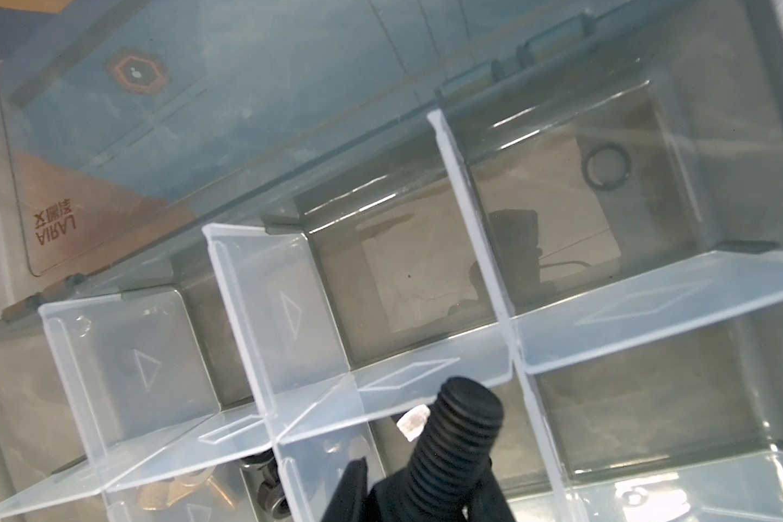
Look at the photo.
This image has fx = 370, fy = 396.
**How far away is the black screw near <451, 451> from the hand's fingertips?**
About 1.1 in from the black screw near <451, 451>.

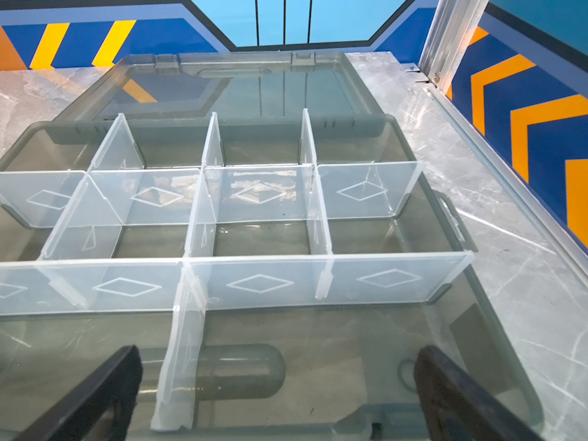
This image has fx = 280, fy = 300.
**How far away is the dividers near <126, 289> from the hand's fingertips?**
About 3.9 in from the dividers near <126, 289>.

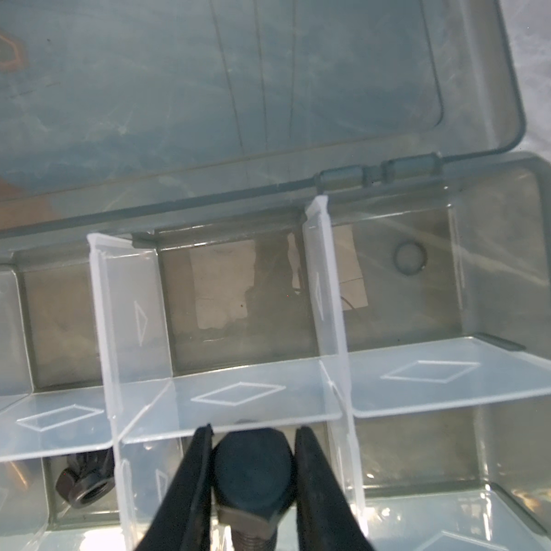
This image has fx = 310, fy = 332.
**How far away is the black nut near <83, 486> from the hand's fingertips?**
About 3.8 in from the black nut near <83, 486>.

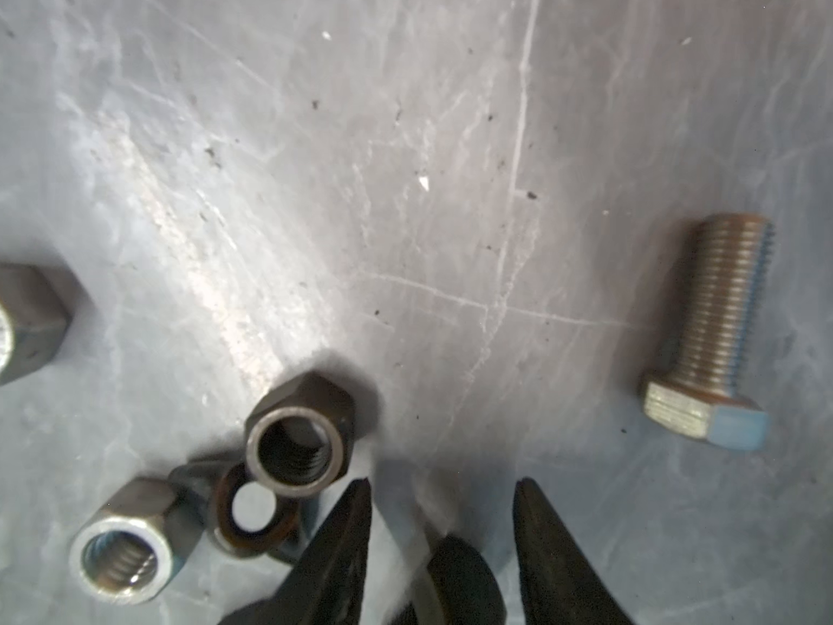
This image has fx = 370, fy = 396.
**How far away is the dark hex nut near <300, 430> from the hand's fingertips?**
About 1.6 in from the dark hex nut near <300, 430>.

